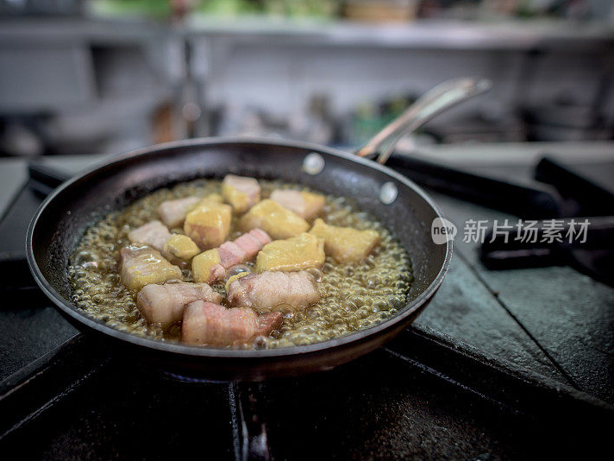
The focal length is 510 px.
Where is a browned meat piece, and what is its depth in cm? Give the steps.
Pixel: (224, 325)
Edge pixels: (182, 324), (280, 324)
Size in the image = 280 - 182 = 98 px
Physical size ≈ 5.6 cm
Depth = focal length * physical size / size in the image = 510 * 5.6 / 98 = 29.1 cm
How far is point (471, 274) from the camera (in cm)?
39.6
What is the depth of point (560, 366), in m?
0.315
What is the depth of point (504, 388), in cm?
28.2
